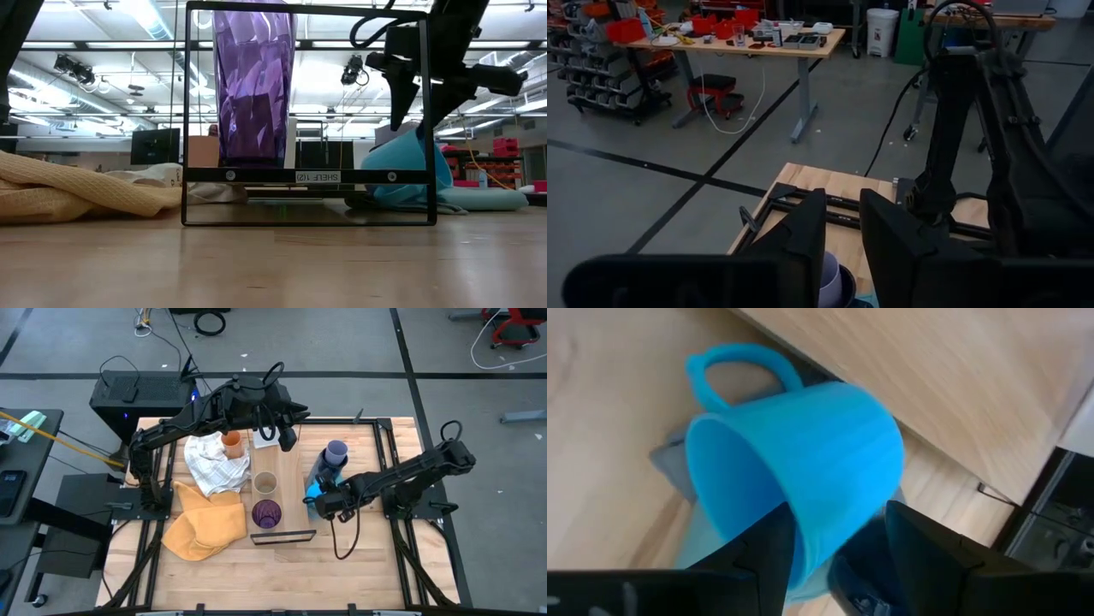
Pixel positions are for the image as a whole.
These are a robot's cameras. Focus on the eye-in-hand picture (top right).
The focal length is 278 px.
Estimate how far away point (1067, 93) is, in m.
3.249
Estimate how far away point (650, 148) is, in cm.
255.4
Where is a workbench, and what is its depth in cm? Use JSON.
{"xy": [778, 50], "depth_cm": 213.7}
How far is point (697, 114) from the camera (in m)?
3.060
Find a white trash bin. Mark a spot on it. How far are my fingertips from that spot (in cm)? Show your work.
Where the fingertips would meet: pixel (848, 205), depth: about 11.0 cm
White trash bin: pixel (882, 31), depth: about 445.8 cm
Forward = object depth - fingertip depth = 445.8 - 11.0 = 434.8 cm
Right of the fingertips: about 96.1 cm
Down from the fingertips: about -205.3 cm
Straight-line distance = sqrt(forward^2 + right^2 + down^2) = sqrt(434.8^2 + 96.1^2 + (-205.3)^2) = 490.3 cm
